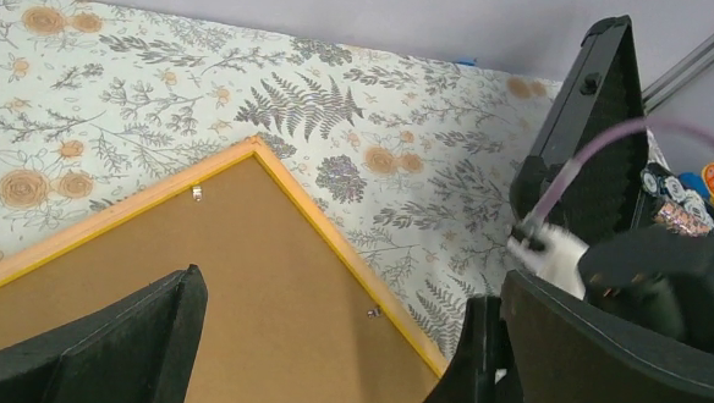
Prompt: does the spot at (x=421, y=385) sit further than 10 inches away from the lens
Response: Yes

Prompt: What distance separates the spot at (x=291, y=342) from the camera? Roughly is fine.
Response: 19 inches

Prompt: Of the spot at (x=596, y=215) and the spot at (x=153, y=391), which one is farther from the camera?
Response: The spot at (x=596, y=215)

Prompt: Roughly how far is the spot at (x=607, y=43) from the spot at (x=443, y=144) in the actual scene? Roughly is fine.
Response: 8 inches

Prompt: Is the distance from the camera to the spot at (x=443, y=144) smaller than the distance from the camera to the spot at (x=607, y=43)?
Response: No

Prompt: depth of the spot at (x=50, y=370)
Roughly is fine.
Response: 3 inches

